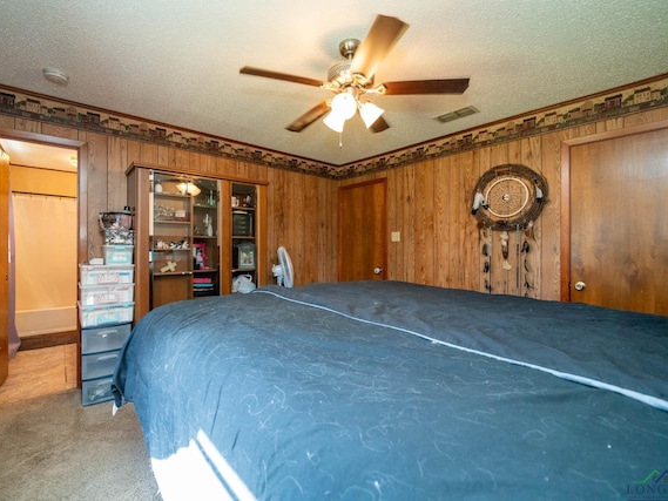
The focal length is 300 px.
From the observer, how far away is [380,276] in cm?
373

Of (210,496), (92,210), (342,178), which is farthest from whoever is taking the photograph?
(342,178)

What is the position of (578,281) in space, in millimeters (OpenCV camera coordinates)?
(1932, 241, 2383)

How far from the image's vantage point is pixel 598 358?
2.85ft

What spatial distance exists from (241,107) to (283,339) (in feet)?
7.03

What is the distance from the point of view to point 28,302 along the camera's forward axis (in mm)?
3982

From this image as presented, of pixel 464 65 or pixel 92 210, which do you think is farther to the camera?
pixel 92 210

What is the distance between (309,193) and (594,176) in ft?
9.57

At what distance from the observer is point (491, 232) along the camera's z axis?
281 centimetres

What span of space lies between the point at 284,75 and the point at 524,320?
5.34ft

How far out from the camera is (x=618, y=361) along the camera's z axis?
843 mm

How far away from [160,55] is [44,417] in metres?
2.53

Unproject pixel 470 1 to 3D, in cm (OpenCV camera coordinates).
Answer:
(64, -117, 141)

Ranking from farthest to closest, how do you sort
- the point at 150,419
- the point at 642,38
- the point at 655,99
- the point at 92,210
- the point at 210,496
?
the point at 92,210, the point at 655,99, the point at 642,38, the point at 150,419, the point at 210,496

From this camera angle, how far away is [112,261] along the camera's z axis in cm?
236

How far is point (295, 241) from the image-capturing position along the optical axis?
3890 millimetres

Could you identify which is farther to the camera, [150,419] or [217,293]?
[217,293]

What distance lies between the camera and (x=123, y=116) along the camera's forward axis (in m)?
2.63

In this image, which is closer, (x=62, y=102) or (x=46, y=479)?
(x=46, y=479)

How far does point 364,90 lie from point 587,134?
6.26ft

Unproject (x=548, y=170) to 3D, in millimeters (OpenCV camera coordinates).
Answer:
(1803, -671, 2524)

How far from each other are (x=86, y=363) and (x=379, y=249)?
300 cm

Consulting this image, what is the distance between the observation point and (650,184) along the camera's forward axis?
82.6 inches
